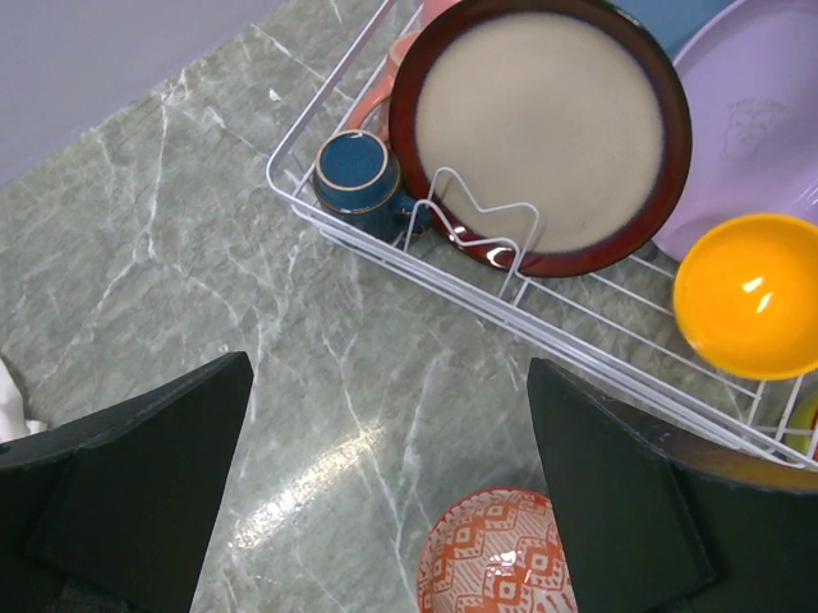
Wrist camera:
Q: Is the strip of image to the left of the dark-red-rimmed plate located at (552,102) wider than the strip to its right? Answer in JSON.
A: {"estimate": "yes"}
Q: If this photo were printed as a transparency, would the dark-red-rimmed plate located at (552,102) appear on the right or left when viewed face-up? Answer in JSON.
A: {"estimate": "right"}
